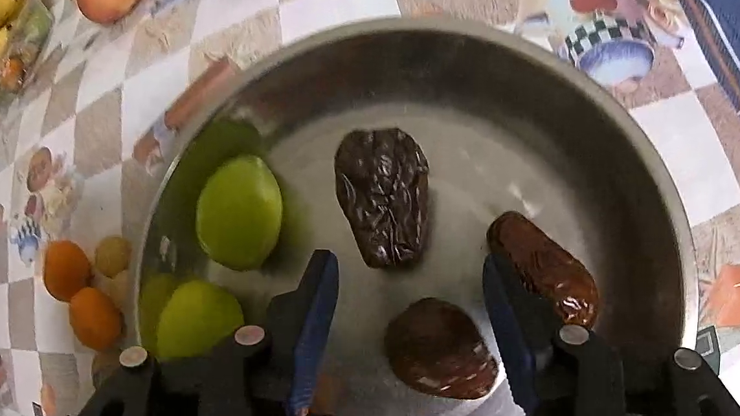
Confirm or deny: the dark wrinkled date at x=378, y=167 is wider than 3 inches. Write 1 for yes and 0 for no.
0
Let me know the length of the dark wrinkled date at x=378, y=167. Report lengths in inches. Round it.
Looks like 2 inches.
